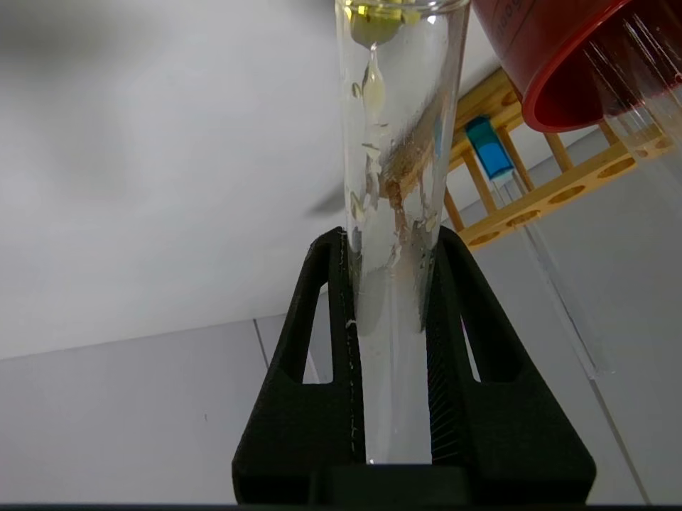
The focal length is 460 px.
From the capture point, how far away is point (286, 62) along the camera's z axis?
0.711 ft

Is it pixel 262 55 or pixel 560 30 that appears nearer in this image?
pixel 560 30

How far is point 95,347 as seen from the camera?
565 millimetres

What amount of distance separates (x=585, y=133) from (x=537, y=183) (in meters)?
0.07

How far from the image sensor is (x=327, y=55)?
22.3cm

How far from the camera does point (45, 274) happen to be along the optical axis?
1.096ft

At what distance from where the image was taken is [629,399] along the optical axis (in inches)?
16.78

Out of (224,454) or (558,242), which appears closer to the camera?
(558,242)

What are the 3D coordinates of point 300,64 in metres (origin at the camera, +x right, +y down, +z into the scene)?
(-0.019, -0.091, 0.222)

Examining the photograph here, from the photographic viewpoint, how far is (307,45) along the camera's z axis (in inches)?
8.34

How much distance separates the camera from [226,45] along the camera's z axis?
194mm

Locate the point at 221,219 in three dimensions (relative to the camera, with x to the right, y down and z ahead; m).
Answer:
(-0.092, -0.027, 0.356)

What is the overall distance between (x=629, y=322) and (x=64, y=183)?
46.3 cm

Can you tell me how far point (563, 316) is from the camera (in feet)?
1.53

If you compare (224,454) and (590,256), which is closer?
(590,256)

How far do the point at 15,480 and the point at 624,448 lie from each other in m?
0.60

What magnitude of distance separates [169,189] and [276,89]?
102 mm
